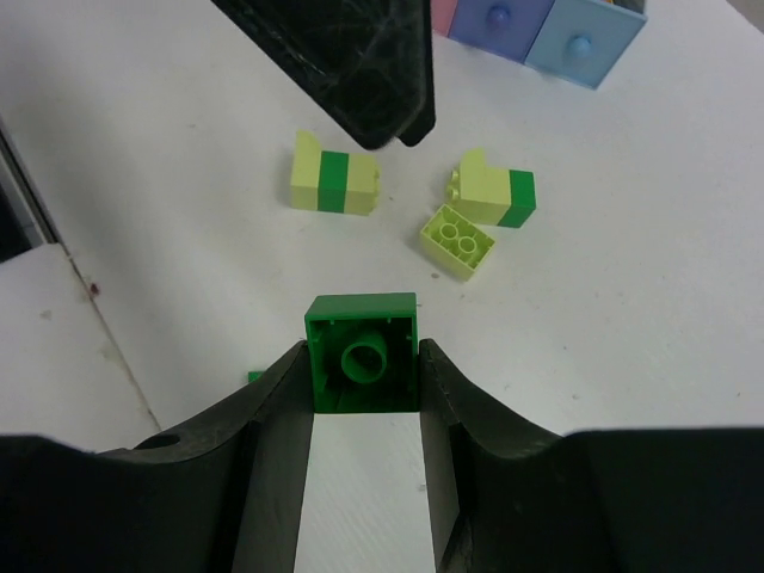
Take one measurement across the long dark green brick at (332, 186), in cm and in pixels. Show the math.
True span ≈ 4.2 cm
Opposite edges: (330, 211), (335, 152)
Span in pixels = sqrt((335 - 330)^2 + (211 - 152)^2) = 59 px
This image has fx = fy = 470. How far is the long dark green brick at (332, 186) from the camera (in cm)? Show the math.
Depth = focal length * true span / span in pixels = 470 * 4.2 / 59 = 33.5 cm
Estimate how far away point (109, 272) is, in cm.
31.2
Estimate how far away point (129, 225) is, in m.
0.326
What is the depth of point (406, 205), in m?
0.363
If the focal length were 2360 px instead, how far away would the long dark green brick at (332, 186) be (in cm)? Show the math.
Depth = focal length * true span / span in pixels = 2360 * 4.2 / 59 = 168.0 cm
